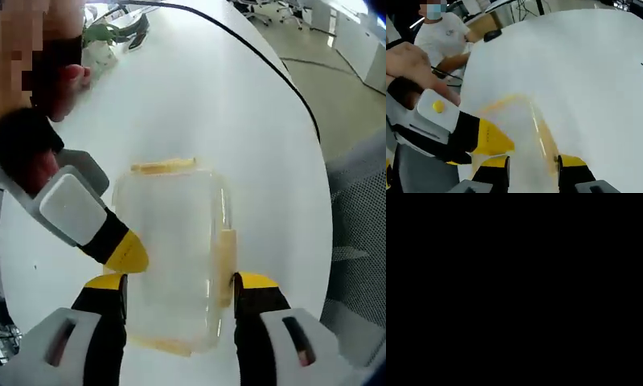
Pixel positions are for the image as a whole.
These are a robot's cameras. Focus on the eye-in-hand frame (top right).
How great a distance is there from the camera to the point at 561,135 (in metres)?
0.179

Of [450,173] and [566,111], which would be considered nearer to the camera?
[566,111]

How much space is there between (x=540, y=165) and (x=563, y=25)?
480 mm

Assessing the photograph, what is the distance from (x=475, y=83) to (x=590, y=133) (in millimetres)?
349

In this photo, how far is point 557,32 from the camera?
344 millimetres

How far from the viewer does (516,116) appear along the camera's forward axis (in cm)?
23.6

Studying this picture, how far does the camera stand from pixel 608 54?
0.717ft

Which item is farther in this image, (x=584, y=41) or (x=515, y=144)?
(x=584, y=41)

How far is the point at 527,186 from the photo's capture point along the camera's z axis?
0.510 ft

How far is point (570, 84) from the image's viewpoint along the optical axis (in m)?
0.222

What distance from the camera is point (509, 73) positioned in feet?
1.024

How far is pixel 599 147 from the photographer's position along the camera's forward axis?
0.451 ft

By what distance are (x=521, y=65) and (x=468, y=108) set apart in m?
0.197

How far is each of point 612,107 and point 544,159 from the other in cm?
16.8

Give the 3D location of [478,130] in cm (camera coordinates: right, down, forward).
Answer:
(-3.1, 2.8, 9.0)

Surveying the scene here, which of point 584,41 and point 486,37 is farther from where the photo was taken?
point 486,37

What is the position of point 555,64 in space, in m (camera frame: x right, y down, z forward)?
(0.102, -0.085, 0.269)
